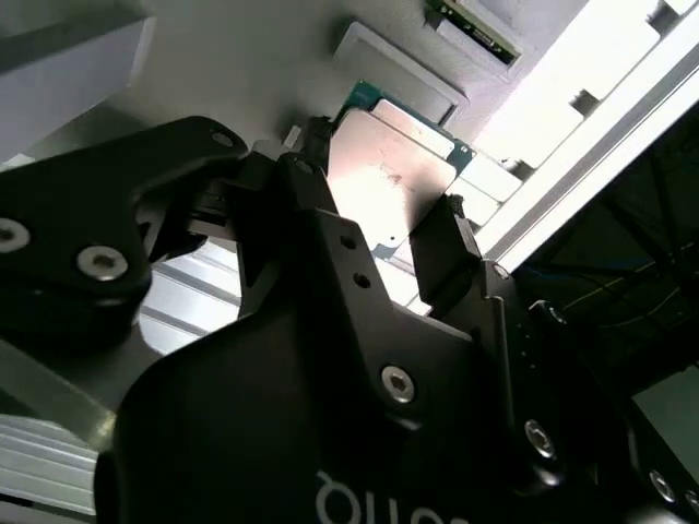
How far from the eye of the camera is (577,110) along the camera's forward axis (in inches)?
7.77

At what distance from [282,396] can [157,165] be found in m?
0.05

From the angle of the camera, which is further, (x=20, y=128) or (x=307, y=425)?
(x=20, y=128)

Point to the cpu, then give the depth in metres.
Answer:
(399, 165), 0.146 metres

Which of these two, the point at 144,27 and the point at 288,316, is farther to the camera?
the point at 144,27

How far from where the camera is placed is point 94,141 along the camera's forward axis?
204 millimetres

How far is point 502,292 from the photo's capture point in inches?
4.70

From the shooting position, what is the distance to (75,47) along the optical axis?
4.99 inches

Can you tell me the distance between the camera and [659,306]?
1.30 m

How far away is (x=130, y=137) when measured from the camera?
9.0 centimetres

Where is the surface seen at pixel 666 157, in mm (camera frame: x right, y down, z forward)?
(778, -250, 1040)

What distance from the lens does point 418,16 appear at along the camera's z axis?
0.17m

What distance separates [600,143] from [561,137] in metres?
0.02

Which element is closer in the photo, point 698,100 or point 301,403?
point 301,403

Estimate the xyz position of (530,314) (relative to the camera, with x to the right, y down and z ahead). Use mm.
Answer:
(52, 15, 122)

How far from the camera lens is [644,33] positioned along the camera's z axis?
17.8 centimetres

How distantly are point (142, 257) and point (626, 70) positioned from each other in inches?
8.31

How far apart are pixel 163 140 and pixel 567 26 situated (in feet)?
0.54
